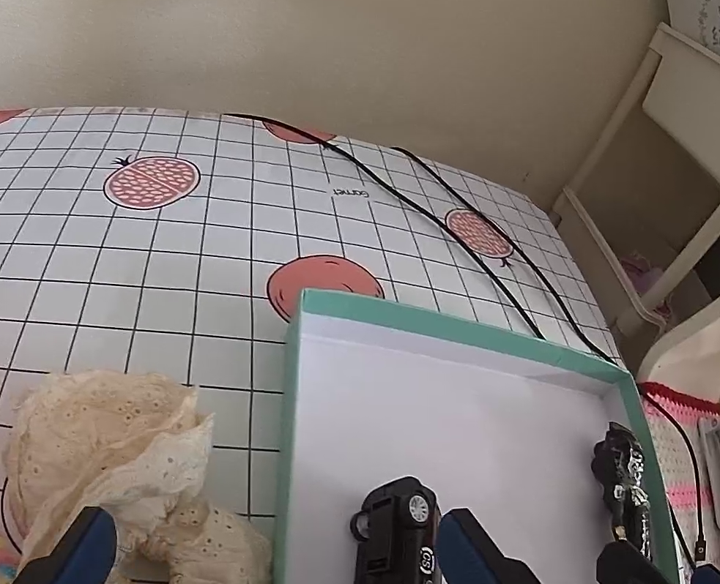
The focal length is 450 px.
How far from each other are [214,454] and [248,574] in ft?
0.192

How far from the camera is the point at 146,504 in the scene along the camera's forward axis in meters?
0.116

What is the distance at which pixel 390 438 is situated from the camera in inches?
7.80

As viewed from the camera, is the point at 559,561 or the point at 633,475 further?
the point at 633,475

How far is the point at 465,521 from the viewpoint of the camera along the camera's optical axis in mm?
94

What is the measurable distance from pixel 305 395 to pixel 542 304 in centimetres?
22.2

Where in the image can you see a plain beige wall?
[276, 0]

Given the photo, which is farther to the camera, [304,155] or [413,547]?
[304,155]

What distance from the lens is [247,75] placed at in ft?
1.371

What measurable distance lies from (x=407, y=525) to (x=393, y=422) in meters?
0.067

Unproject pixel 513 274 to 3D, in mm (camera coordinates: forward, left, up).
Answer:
(347, -123, 19)

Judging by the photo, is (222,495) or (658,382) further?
(658,382)

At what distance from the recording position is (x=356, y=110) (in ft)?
1.528

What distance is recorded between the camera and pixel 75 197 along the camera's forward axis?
9.69 inches

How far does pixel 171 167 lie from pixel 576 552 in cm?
35.1

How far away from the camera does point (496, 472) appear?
8.14 inches

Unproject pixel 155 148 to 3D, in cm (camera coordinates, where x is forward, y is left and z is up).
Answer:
(30.9, 14.8, 11.7)

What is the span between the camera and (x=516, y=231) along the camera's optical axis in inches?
15.84
